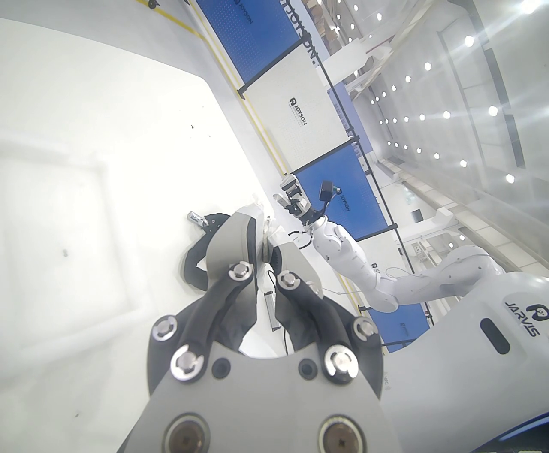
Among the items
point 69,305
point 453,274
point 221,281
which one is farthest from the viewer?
point 453,274

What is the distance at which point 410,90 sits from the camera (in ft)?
17.54

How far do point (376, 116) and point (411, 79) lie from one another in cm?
139.2

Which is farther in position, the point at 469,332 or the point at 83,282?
the point at 469,332

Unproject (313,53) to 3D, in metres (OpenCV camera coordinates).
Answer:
(0.581, -2.157, 2.466)

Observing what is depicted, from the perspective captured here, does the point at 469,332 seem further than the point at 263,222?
Yes

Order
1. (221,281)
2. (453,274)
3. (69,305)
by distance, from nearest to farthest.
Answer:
(221,281) < (69,305) < (453,274)

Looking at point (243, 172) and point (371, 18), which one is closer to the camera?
point (243, 172)

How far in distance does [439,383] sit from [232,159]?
0.79 meters

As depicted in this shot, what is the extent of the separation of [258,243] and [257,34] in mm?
3461

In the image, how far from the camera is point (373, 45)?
4.52m

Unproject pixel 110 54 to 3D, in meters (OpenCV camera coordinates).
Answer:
(-0.341, -0.373, 0.409)

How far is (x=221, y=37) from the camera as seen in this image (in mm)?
2660

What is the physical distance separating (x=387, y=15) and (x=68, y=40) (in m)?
6.98

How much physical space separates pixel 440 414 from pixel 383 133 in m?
7.96

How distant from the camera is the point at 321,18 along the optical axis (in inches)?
165.42

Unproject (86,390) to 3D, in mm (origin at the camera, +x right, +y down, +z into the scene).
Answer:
(-209, 190, 216)

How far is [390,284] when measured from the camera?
27.51 inches

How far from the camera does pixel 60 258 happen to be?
23.4 cm

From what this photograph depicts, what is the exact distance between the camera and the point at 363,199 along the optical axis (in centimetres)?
303.6

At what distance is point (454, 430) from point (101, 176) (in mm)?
718

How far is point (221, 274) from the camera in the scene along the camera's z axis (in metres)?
0.10

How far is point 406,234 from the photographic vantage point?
18.431 ft
